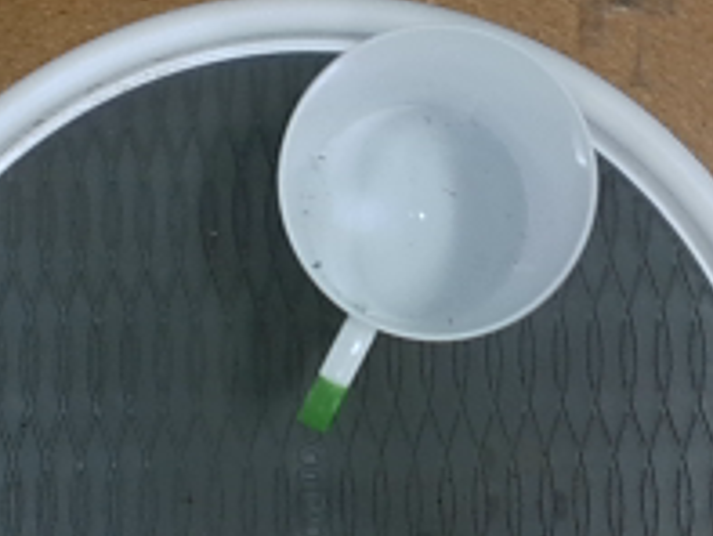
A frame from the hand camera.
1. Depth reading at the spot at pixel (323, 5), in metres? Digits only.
0.33
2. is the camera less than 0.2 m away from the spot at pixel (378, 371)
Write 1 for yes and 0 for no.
0
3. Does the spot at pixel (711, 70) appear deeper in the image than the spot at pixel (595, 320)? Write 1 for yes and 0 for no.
1
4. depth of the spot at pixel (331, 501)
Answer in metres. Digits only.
0.33
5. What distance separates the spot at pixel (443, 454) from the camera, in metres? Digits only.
0.33
